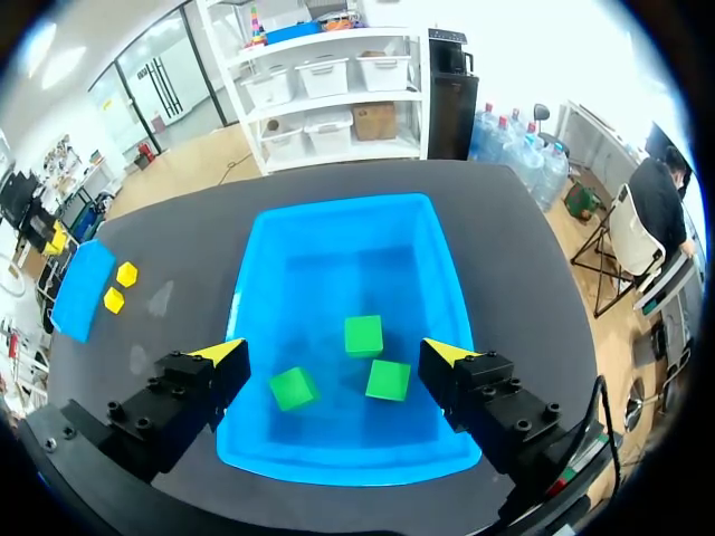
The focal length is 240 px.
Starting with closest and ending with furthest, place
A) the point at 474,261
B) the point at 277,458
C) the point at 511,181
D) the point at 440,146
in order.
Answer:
the point at 277,458
the point at 474,261
the point at 511,181
the point at 440,146

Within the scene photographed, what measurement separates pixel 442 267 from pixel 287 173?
32.1 cm

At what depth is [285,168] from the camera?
4.845 ft

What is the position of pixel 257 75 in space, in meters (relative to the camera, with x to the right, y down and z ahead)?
(-0.590, -1.276, 1.174)

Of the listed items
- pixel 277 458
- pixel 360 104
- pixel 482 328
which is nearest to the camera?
pixel 277 458

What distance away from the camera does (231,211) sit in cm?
35.5

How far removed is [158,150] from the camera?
275.1 cm

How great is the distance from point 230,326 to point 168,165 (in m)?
3.492

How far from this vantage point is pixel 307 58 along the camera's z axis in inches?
46.90

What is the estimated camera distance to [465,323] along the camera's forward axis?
5.50 inches

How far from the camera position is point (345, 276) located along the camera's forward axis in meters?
0.248

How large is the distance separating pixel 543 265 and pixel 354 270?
24.3 centimetres

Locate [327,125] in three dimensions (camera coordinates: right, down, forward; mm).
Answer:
(-91, -803, 1244)

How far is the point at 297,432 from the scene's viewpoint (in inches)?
6.52

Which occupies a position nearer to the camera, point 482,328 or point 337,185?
point 482,328

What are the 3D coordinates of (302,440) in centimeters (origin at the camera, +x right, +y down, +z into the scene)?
(-3.6, 15.9, 16.1)

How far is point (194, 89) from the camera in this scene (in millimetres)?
2181

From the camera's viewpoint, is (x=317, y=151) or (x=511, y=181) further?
(x=317, y=151)

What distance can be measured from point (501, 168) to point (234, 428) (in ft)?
1.657

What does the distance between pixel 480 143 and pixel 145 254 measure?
173.1cm

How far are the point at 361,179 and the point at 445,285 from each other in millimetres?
239

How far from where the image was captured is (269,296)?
0.226m

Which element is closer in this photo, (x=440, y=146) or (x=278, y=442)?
(x=278, y=442)
